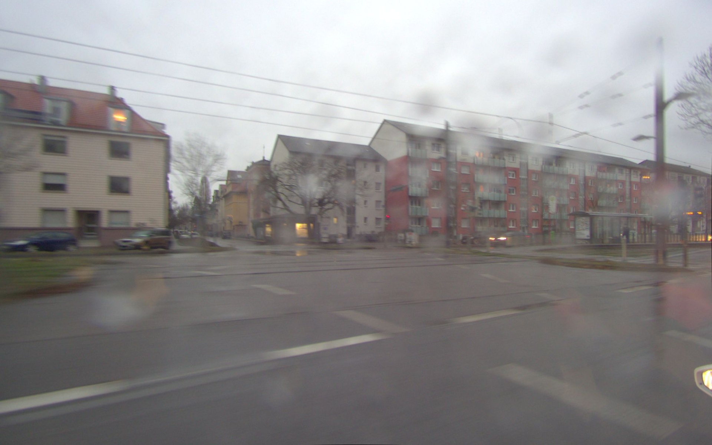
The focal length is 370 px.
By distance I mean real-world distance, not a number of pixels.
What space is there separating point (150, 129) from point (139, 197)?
6.25 m

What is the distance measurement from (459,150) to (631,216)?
25.6 metres

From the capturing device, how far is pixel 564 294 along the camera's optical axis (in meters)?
8.16

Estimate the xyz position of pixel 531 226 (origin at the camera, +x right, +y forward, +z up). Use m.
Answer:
(29.92, 63.10, -0.16)

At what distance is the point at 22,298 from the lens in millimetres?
6641

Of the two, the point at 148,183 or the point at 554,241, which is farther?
the point at 148,183

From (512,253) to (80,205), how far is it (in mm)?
34707

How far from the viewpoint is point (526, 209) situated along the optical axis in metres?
62.7

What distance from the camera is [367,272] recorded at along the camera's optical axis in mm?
10688

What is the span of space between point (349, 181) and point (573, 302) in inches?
1087

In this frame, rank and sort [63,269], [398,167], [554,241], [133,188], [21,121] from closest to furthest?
[21,121] < [63,269] < [554,241] < [133,188] < [398,167]

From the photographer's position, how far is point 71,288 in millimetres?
7380

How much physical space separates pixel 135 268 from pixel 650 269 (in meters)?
17.1

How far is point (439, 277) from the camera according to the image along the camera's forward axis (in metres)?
10.1

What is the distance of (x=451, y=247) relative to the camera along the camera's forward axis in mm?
21550

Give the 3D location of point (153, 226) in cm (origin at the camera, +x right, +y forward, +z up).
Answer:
(-1930, 3437, -11)

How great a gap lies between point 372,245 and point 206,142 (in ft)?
53.4

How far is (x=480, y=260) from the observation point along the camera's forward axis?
14745mm

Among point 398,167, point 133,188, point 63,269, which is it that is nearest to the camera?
point 63,269

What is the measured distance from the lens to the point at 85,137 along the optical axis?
31.9 m

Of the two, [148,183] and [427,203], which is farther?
[427,203]

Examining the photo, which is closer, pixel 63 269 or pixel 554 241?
pixel 63 269

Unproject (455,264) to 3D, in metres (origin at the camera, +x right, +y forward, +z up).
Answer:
(3.50, 13.16, -1.36)
